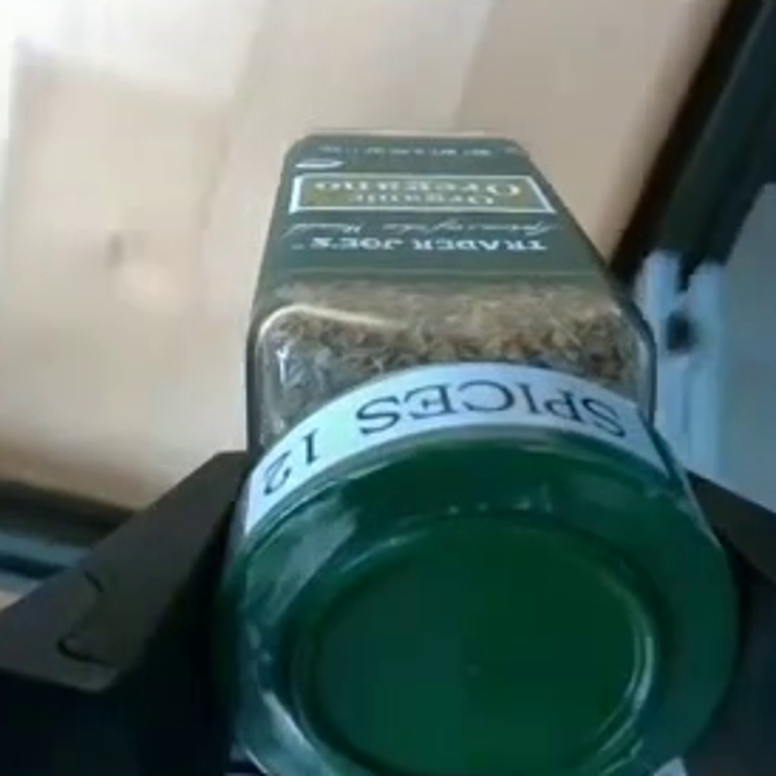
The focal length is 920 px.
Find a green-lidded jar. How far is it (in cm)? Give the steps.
Position in the image: (480, 596)
Edge pixels: (250, 481), (689, 493)
Apparent size = √((689 − 250)² + (493 − 481)²) = 439 px
Physical size ≈ 3.6 cm
Distance = focal length × physical size / apparent size = 920 × 3.6 / 439 = 7.5 cm
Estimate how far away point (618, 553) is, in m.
0.07
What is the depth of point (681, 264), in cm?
22.4
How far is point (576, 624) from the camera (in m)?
0.07
